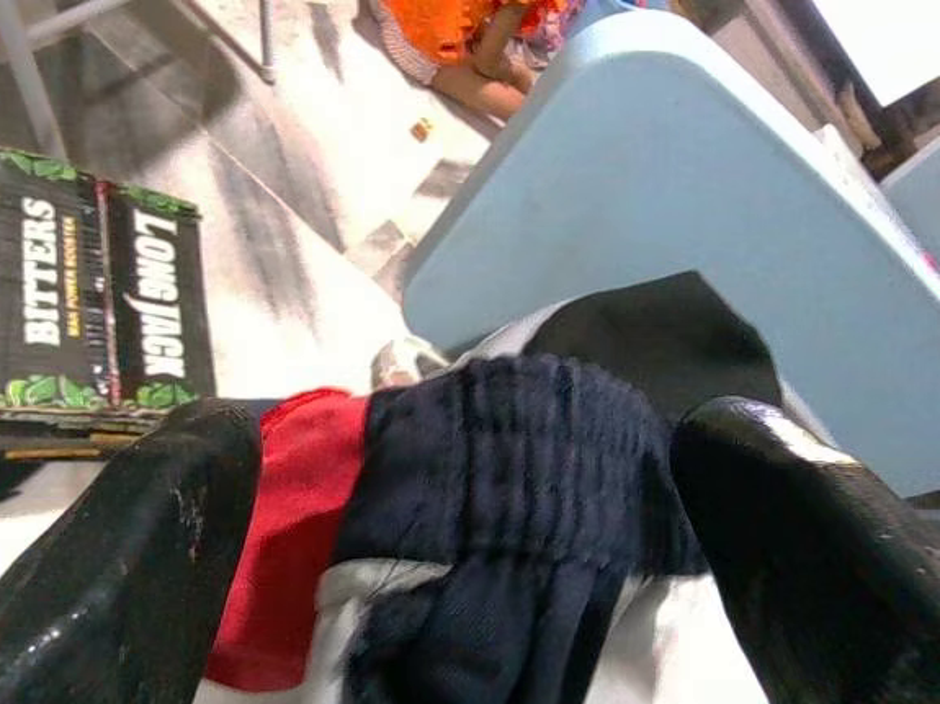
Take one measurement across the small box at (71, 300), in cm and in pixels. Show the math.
Physical size ~ 26.5 cm
Edges: (71, 167), (71, 456)
Apparent size = 456 - 167 = 289 px
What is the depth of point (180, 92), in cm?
90.0
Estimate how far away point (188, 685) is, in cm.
7.6
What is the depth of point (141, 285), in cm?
62.0
